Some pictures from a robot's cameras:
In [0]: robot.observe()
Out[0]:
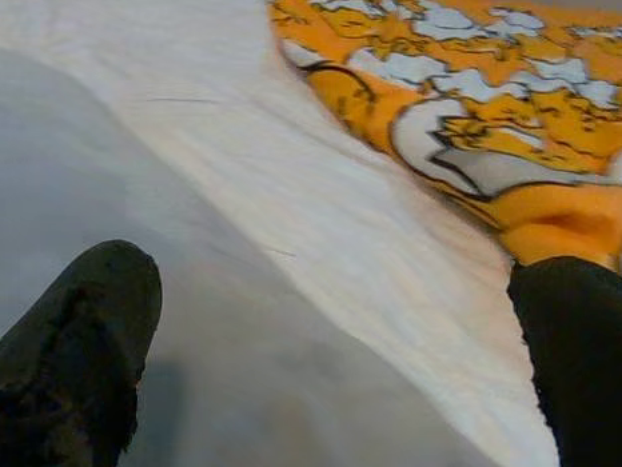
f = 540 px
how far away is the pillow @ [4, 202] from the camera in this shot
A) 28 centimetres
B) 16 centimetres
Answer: B
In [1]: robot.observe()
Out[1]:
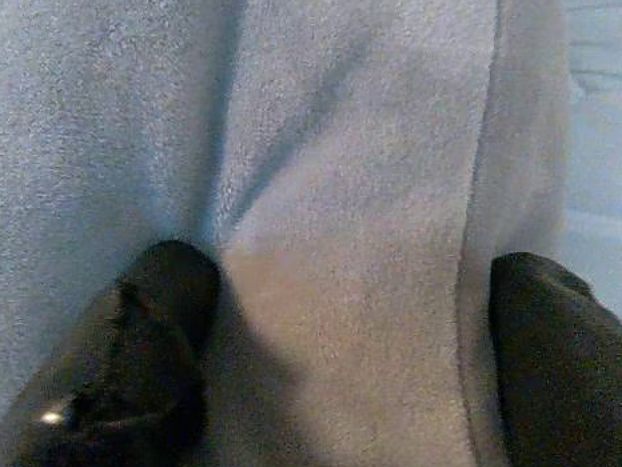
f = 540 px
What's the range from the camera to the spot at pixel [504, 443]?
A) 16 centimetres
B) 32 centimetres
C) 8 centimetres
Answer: C
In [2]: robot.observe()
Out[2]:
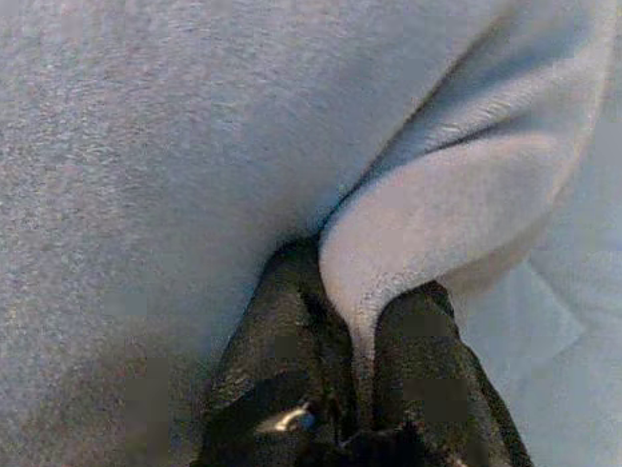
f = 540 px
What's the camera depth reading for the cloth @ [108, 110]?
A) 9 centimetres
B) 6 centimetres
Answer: B
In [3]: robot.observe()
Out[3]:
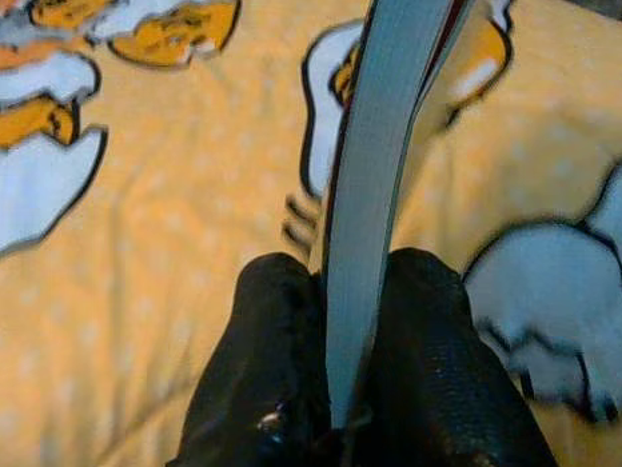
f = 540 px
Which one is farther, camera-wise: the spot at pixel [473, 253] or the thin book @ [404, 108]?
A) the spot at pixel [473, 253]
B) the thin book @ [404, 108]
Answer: A
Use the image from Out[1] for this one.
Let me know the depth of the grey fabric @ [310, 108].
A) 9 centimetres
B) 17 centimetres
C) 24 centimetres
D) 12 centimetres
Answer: A
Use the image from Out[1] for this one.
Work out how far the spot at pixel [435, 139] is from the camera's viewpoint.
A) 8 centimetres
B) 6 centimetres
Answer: A
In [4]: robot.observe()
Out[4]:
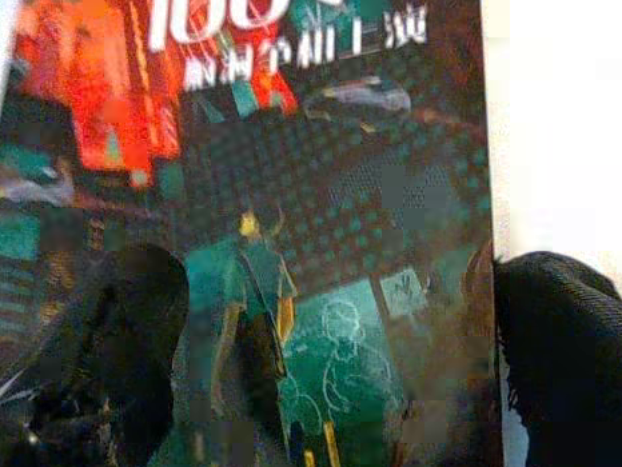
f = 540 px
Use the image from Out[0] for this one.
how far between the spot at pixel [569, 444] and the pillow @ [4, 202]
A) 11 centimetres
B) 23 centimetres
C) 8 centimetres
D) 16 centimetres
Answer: D
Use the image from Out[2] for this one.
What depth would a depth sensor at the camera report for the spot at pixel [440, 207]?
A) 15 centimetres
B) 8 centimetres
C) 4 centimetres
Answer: B
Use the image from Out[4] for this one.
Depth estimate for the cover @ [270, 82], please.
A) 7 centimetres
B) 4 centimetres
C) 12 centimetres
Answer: C
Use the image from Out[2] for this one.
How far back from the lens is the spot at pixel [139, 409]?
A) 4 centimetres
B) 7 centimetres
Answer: B
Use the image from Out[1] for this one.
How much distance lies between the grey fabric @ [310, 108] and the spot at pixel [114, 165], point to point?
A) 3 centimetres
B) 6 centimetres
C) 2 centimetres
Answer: A
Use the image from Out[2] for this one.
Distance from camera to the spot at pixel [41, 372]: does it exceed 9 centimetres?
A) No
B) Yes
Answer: A
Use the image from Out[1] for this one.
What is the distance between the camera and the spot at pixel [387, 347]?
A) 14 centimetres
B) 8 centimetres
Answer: B
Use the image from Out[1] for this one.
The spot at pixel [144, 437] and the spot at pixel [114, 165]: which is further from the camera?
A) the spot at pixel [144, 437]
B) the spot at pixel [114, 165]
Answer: B
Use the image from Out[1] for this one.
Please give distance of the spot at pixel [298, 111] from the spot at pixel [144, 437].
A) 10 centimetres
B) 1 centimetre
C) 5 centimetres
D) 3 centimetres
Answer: C
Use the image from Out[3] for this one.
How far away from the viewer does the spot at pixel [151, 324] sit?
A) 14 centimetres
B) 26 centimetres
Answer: B
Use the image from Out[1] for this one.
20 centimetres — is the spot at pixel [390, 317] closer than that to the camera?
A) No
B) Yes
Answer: B
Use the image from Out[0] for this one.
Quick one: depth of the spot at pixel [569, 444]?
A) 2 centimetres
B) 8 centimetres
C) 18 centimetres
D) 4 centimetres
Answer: B
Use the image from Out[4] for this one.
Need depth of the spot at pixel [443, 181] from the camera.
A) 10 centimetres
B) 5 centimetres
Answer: A
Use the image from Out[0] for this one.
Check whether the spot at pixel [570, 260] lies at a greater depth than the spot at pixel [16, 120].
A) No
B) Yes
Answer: A
